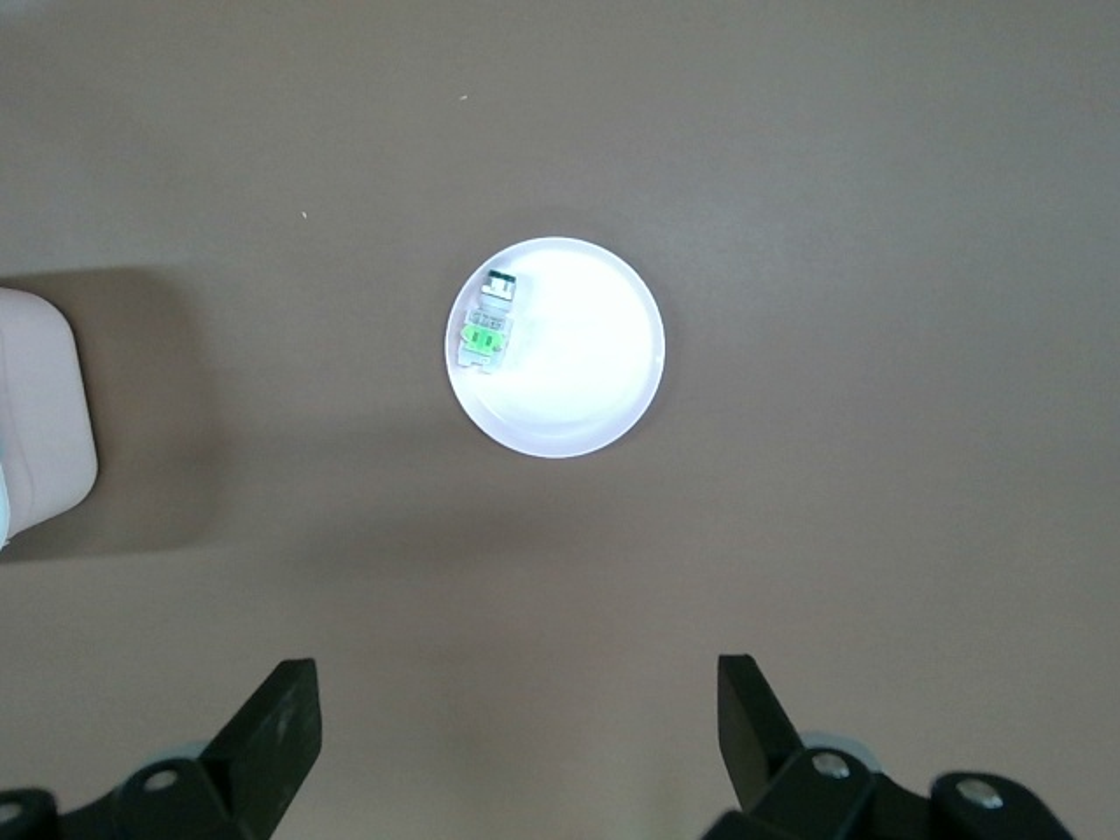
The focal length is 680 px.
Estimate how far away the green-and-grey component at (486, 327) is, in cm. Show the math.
Physical span ≈ 7.9 cm
Opposite edges: (476, 365), (502, 273)
Span in pixels = √((502 - 476)² + (365 - 273)²) = 96 px
Depth = focal length · physical span / span in pixels = 680 · 7.9 / 96 = 56.0 cm
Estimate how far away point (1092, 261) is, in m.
0.56
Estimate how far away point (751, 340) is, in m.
0.58
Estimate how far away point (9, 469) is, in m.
0.49
